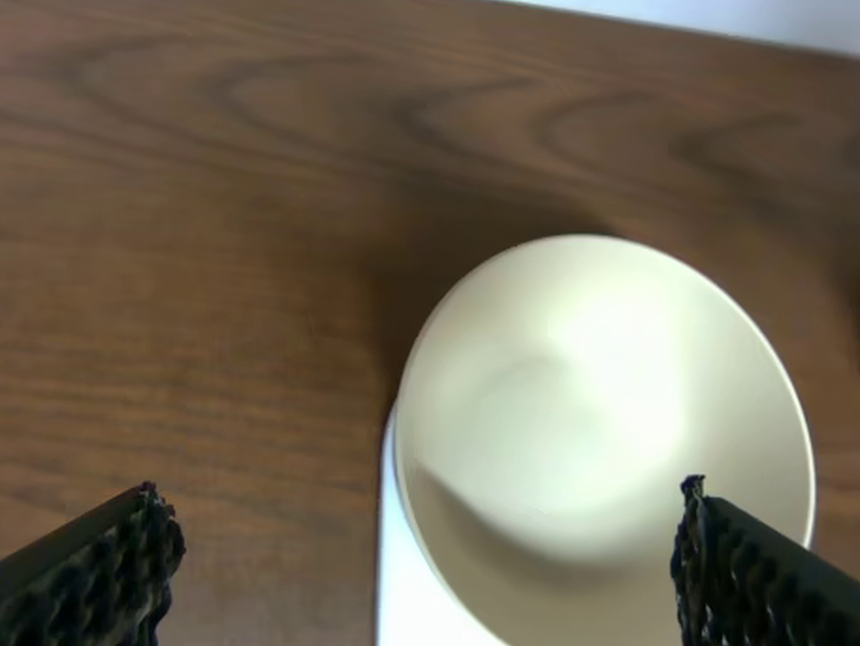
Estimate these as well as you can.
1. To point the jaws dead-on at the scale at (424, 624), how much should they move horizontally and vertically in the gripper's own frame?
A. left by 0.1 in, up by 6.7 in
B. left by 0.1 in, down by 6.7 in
B
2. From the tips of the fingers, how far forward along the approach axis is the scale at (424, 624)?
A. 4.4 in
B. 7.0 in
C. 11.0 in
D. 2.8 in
A
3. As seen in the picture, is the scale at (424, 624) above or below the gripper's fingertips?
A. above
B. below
B
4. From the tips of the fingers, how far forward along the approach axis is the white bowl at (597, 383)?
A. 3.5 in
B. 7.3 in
B
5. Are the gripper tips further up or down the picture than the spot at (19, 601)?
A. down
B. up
B
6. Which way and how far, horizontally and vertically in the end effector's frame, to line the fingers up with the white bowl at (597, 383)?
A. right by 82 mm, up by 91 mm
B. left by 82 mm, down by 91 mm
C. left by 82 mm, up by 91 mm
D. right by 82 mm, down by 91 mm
D
